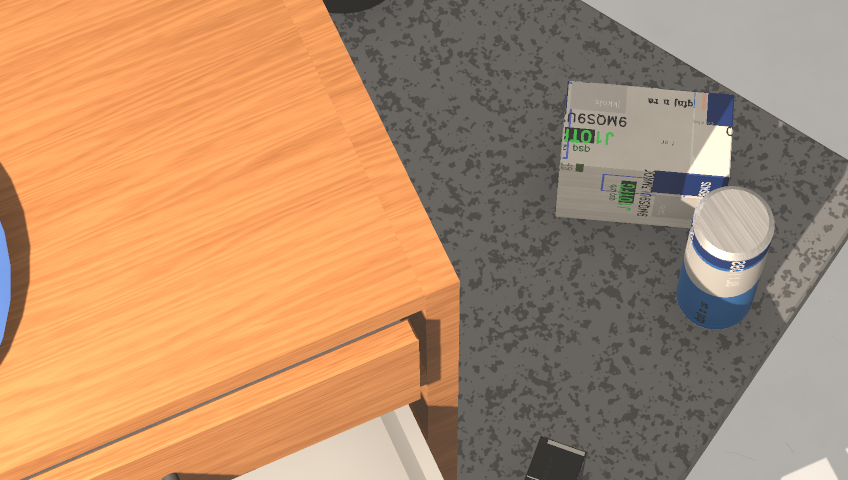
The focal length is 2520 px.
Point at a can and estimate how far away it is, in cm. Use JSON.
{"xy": [724, 257], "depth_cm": 161.9}
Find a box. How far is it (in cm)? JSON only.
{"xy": [642, 153], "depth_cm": 169.1}
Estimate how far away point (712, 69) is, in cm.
253.5
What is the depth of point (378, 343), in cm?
117.3
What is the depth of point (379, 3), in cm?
183.4
